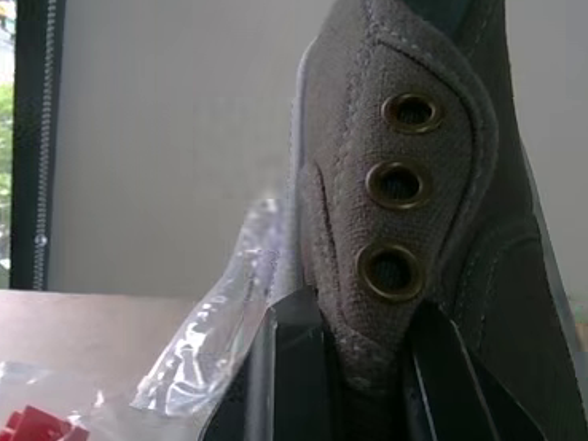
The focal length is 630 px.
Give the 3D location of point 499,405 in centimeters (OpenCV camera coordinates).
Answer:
(2.3, 2.0, 6.7)

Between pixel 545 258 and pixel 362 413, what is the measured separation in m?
0.05

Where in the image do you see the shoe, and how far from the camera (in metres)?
[423, 198], 0.080 metres

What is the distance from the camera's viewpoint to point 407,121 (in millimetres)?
84

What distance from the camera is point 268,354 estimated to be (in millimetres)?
70

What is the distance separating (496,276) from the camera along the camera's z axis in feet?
0.31

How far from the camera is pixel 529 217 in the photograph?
0.318 feet

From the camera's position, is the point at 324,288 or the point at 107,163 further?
the point at 107,163

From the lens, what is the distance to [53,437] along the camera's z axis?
30.4 centimetres

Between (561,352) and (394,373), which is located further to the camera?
(561,352)

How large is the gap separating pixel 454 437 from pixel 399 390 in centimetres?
1.1

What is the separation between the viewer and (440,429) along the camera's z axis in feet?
0.20

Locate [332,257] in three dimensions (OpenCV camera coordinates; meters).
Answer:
(0.005, 0.005, 0.081)

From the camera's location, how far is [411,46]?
8.7 centimetres

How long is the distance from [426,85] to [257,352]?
42 millimetres

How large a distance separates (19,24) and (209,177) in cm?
33.9

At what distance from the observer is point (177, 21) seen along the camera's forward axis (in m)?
0.80

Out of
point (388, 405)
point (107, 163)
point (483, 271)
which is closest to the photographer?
point (388, 405)
